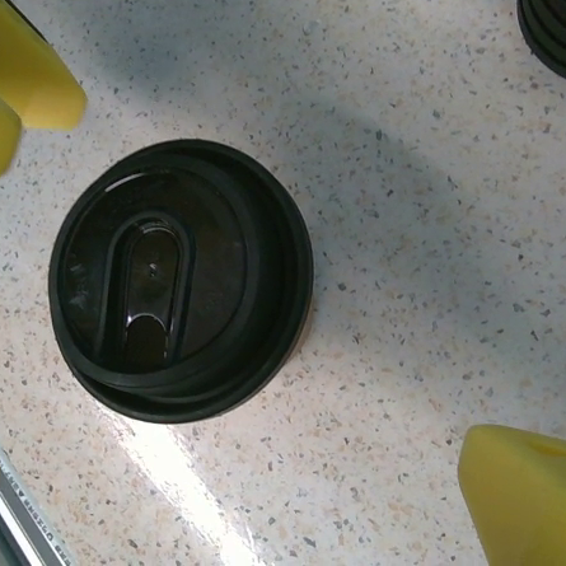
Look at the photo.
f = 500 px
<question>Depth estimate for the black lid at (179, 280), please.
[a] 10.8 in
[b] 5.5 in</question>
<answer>[b] 5.5 in</answer>
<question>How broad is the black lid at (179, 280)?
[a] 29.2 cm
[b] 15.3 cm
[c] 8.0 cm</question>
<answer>[c] 8.0 cm</answer>
